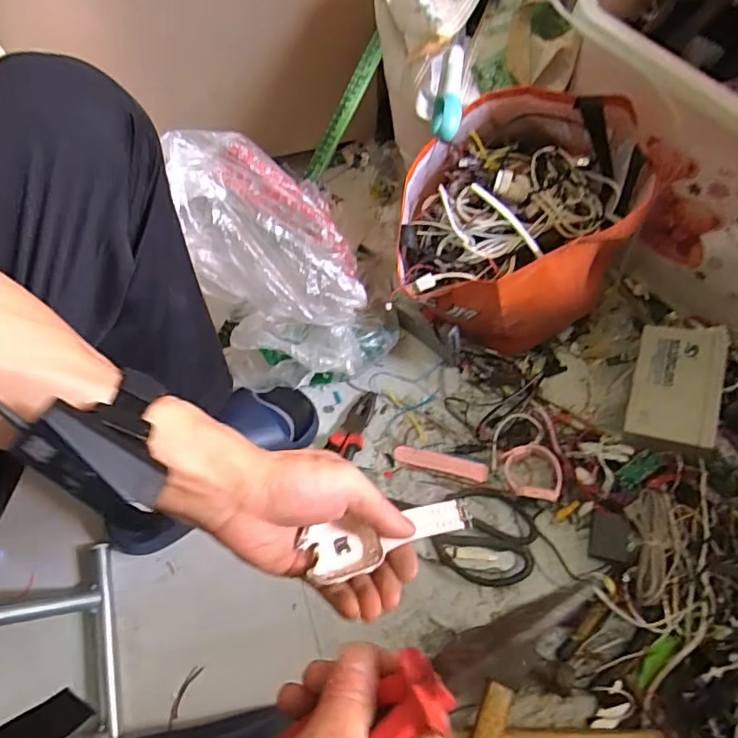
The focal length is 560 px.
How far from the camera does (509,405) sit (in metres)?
0.73

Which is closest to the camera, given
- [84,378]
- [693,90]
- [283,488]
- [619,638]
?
[84,378]

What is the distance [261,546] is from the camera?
347mm

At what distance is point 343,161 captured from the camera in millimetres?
902

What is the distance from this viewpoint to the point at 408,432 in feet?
2.38

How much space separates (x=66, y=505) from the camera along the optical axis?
2.256 feet

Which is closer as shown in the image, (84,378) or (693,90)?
(84,378)

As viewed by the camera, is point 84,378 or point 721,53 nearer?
point 84,378

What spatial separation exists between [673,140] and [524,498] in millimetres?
433

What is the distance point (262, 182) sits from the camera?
563 millimetres

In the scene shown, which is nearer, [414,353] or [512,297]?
[512,297]

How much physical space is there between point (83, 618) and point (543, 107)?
2.505ft

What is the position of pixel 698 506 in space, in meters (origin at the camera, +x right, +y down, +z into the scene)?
(0.381, 0.159, 0.643)

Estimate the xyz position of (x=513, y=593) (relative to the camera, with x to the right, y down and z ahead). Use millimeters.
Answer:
(168, 260, 647)

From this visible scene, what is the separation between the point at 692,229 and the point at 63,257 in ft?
2.15

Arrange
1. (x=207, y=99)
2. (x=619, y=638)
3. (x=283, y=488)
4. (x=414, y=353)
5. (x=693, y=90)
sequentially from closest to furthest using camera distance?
(x=283, y=488)
(x=693, y=90)
(x=619, y=638)
(x=414, y=353)
(x=207, y=99)

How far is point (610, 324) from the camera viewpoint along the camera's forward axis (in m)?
0.79

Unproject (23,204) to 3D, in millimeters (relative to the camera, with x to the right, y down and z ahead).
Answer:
(-228, -108, 366)

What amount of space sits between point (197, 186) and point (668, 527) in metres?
0.63

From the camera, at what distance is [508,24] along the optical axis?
0.65 m

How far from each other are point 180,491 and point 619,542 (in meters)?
0.55

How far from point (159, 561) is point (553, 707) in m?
0.47

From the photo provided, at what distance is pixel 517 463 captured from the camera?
2.327ft
